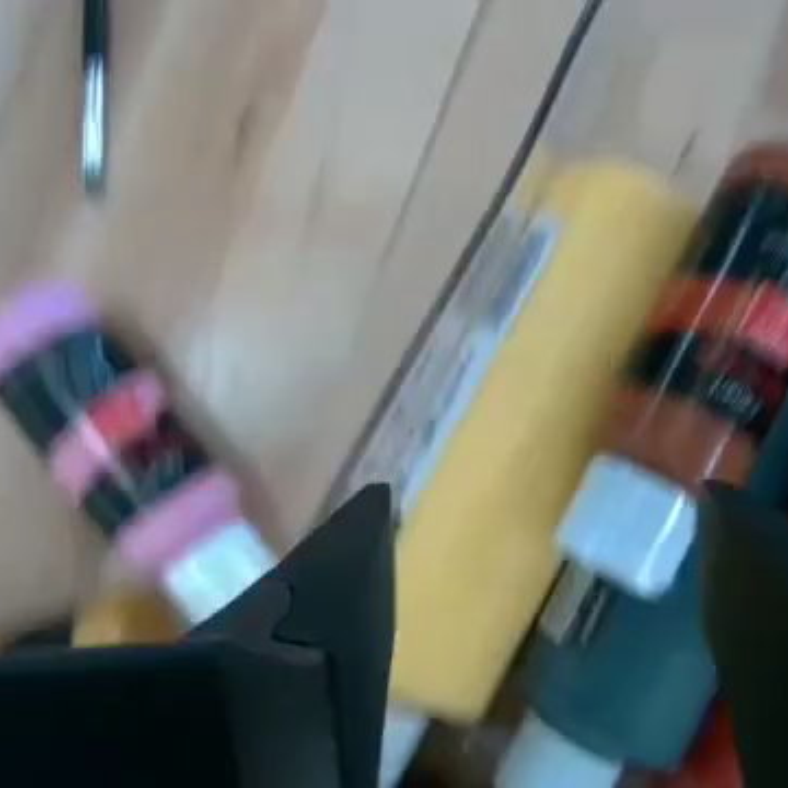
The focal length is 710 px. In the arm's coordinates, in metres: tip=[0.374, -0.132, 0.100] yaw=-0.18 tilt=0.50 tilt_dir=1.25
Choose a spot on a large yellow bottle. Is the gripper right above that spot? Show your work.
Large yellow bottle: pixel (515, 416)
Where the gripper would land: (501, 518)
Error right in the picture ≈ 0.004 m
Error up in the picture ≈ 0.023 m
Picture right, in the arm's axes = (cos(yaw), sin(yaw)) = (cos(-0.18), sin(-0.18)) = (0.984, -0.179)
Picture up, in the arm's axes = (-sin(yaw), cos(yaw)) = (0.179, 0.984)
Move = error right × picture right + error up × picture up = 0.004 × (0.984, -0.179) + 0.023 × (0.179, 0.984) = (0.008, 0.022) m
New position = tip + move = (0.374, -0.132) + (0.008, 0.022) = (0.382, -0.110) m
Distance to move = √(0.008² + 0.022²) = 0.023 m
Lined up (within 0.02 m)? 0.023 ≥ 0.02, so no
